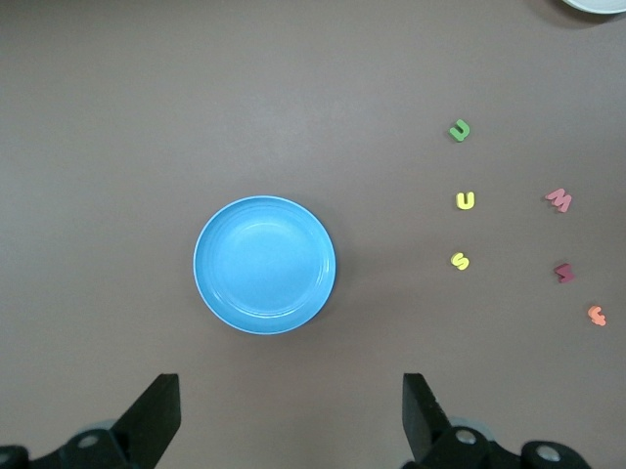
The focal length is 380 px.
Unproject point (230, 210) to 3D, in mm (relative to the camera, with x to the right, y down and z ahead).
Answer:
(-118, -39, 522)

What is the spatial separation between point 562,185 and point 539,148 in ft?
0.21

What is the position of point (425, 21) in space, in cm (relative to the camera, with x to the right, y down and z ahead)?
(14.9, -29.5, 50.9)

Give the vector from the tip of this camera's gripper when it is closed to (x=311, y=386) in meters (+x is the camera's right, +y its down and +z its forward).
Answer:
(0.003, 0.164, 0.415)

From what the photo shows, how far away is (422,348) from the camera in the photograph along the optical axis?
22.59 inches

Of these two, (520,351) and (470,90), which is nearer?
(470,90)

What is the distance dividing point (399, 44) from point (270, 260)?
347mm

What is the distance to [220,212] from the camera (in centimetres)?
51.6

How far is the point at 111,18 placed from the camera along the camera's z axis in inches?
19.76

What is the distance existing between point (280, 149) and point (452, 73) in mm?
259

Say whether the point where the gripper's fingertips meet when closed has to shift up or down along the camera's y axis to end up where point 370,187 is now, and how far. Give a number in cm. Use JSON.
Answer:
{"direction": "up", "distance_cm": 13.6}

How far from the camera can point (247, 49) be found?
510 mm

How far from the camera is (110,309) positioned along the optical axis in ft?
1.83

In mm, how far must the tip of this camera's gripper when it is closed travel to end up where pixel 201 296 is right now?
391

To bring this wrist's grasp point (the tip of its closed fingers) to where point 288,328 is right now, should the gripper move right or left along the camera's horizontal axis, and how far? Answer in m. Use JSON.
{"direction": "left", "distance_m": 0.029}

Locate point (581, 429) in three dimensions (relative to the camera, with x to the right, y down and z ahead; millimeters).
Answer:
(422, 303, 598)

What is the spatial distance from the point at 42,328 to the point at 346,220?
0.48 meters

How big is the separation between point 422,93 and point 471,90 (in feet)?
0.23

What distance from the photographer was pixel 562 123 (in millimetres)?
531

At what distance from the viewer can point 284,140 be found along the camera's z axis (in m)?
0.53

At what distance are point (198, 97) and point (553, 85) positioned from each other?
493 mm

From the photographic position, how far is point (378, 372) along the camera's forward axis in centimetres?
57.8

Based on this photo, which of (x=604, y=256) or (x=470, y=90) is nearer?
(x=470, y=90)

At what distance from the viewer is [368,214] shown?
0.54m
